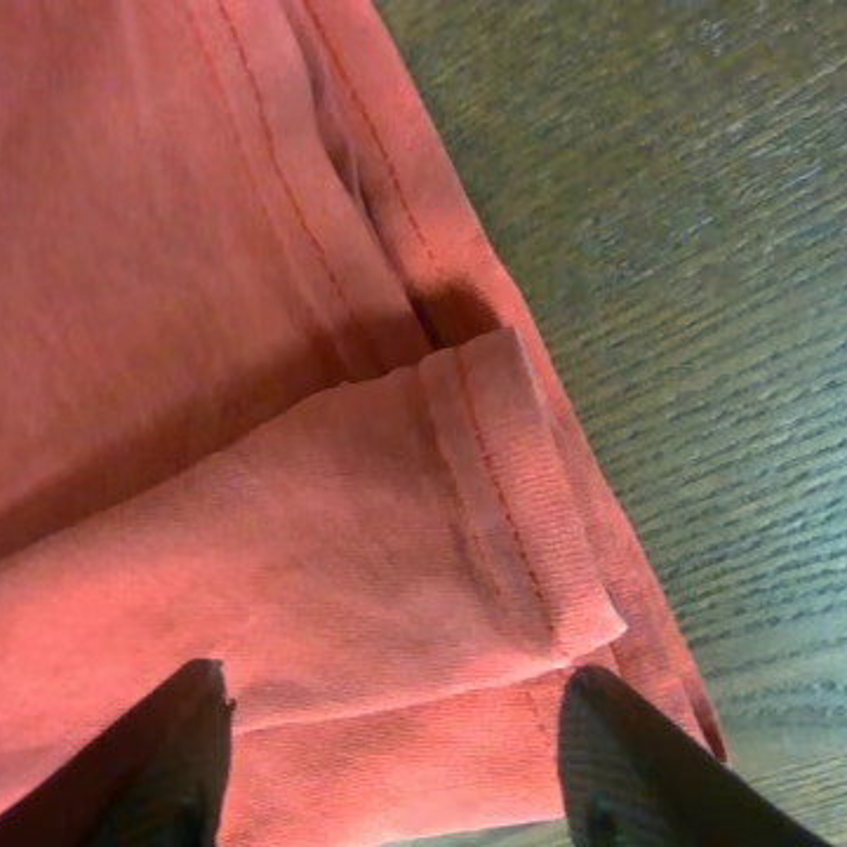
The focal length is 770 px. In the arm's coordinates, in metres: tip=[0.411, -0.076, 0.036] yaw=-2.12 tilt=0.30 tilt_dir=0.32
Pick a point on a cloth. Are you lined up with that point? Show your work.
Cloth: at (109, 408)
Going straight down, the gripper lands at: (427, 615)
Error right in the image ≈ -0.065 m
Error up in the image ≈ 0.024 m
Image right, in the arm's axes = (cos(yaw), sin(yaw)) = (cos(-2.12), sin(-2.12)) = (-0.522, -0.853)
Image up, in the arm's axes = (-sin(yaw), cos(yaw)) = (0.853, -0.522)
Move = error right × image right + error up × image up = -0.065 × (-0.522, -0.853) + 0.024 × (0.853, -0.522) = (0.054, 0.043) m
Target = tip + move = (0.411, -0.076) + (0.054, 0.043) = (0.465, -0.033) m
Length of the move = √(0.054² + 0.043²) = 0.069 m
Lined up (within 0.02 m)? 0.069 ≥ 0.02, so no
